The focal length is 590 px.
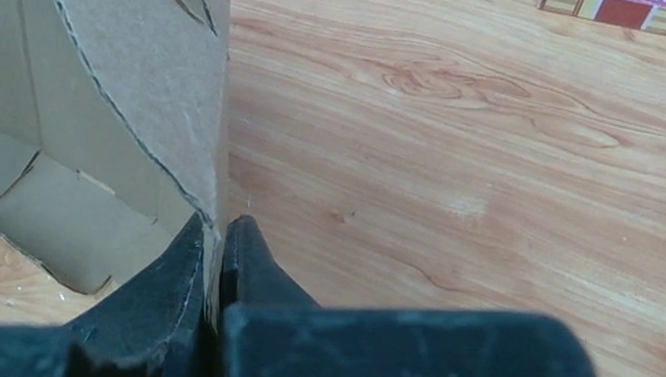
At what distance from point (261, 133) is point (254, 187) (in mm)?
36

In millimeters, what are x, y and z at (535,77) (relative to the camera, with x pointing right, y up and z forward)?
(116, 65, 356)

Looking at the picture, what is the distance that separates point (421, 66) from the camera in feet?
1.19

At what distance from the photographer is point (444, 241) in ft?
1.00

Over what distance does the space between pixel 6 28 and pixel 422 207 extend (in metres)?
0.23

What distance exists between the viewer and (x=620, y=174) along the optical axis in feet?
1.06

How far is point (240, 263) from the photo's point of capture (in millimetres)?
104

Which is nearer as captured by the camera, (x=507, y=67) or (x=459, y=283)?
(x=459, y=283)

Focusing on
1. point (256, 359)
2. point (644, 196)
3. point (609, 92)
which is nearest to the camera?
point (256, 359)

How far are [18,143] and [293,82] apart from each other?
17.3cm

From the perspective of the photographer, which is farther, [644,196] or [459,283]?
[644,196]

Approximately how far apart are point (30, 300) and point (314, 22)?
23.9 cm

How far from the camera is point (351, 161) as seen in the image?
32.9cm

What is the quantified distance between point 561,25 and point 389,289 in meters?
0.20

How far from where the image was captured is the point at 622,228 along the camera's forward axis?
0.31 meters

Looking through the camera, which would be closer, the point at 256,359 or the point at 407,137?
the point at 256,359

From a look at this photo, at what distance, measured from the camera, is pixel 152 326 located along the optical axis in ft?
0.25

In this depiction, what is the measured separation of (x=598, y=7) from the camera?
369 mm

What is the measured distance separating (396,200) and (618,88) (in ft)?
0.48

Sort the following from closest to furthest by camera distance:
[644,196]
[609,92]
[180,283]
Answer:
[180,283] < [644,196] < [609,92]

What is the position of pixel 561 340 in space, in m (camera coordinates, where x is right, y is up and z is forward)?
(0.013, -0.009, 0.037)

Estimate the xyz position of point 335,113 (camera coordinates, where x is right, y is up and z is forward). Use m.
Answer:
(0.000, 0.044, 0.346)

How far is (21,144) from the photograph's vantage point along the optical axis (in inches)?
13.23
